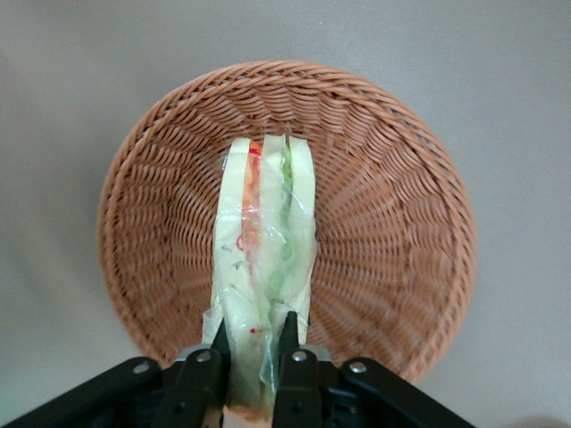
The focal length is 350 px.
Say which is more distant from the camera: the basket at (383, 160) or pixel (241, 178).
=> basket at (383, 160)
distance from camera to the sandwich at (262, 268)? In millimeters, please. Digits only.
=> 144
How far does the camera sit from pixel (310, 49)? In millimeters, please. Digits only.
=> 280
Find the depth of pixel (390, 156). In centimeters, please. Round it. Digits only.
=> 26
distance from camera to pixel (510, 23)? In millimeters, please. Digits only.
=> 255
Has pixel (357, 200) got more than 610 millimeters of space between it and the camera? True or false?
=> false
